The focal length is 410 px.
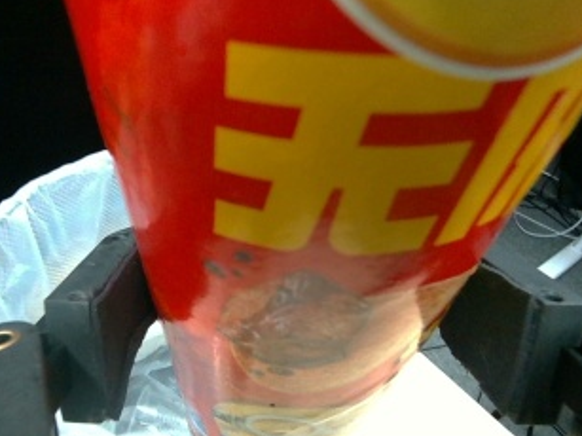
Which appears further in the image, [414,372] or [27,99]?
[27,99]

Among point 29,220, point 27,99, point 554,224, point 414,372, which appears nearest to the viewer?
point 29,220

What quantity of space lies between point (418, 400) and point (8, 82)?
1.164 meters

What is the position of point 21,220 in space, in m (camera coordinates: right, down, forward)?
(-0.173, 0.002, 0.248)

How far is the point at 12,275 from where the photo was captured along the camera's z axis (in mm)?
247

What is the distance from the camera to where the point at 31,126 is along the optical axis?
1101mm

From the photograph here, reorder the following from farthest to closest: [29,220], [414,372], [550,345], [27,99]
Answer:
1. [27,99]
2. [414,372]
3. [29,220]
4. [550,345]

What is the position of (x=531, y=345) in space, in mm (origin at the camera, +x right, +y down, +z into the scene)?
(41, 22, 74)

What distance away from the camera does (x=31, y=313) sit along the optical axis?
0.271m

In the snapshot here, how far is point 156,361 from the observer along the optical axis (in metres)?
0.411

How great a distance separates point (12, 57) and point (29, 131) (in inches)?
8.39

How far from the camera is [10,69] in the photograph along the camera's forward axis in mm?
983

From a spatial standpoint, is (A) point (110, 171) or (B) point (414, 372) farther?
(B) point (414, 372)

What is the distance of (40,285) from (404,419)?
0.407 m

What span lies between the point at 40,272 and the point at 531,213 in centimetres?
215.7

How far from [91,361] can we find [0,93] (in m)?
1.236

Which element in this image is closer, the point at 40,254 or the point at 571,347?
the point at 571,347

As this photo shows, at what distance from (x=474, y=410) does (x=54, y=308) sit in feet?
1.813

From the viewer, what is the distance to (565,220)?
78.77 inches

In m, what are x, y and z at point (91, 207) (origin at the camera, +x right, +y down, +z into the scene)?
(-0.154, -0.008, 0.305)

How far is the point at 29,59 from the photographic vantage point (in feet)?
3.273

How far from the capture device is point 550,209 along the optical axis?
6.765 feet

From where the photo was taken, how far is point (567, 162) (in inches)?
79.25
